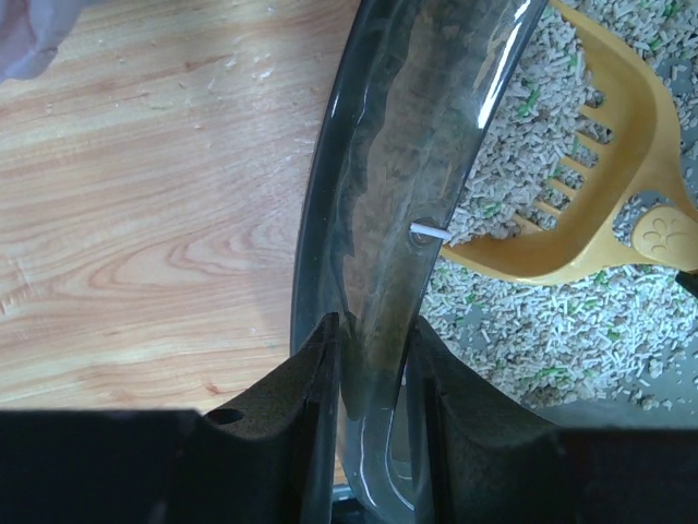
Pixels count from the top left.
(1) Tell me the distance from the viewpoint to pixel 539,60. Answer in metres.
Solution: around 0.189m
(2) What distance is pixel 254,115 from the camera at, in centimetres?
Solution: around 21.4cm
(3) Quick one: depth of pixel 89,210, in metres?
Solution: around 0.231m
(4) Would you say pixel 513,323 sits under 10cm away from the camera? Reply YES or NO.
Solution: NO
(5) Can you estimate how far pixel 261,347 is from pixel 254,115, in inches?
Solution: around 4.8in
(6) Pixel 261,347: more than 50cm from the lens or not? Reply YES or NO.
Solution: NO
